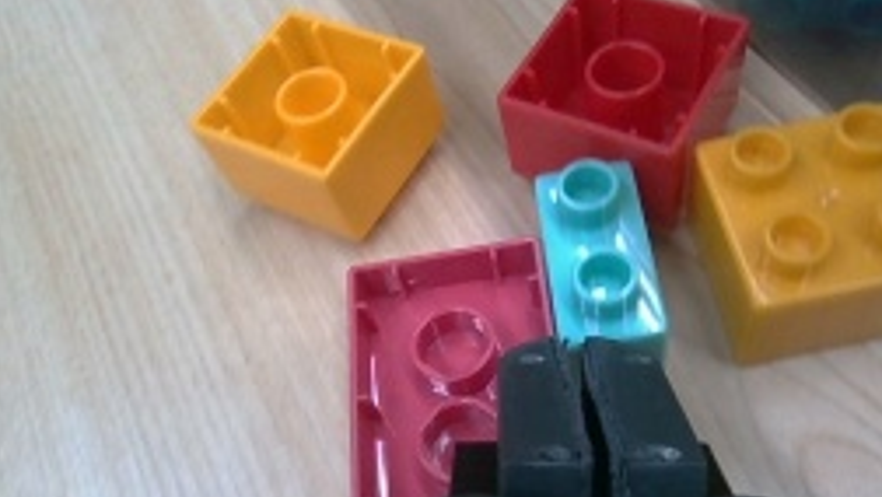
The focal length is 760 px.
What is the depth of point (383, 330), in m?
0.116
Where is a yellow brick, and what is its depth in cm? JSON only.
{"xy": [827, 225], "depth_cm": 10.8}
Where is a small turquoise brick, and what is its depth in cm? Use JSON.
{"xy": [603, 260], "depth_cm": 10.4}
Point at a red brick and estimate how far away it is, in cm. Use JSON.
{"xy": [628, 85], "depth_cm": 13.0}
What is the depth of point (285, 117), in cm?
13.1
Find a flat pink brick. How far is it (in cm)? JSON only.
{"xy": [446, 372], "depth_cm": 10.9}
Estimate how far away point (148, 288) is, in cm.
14.7
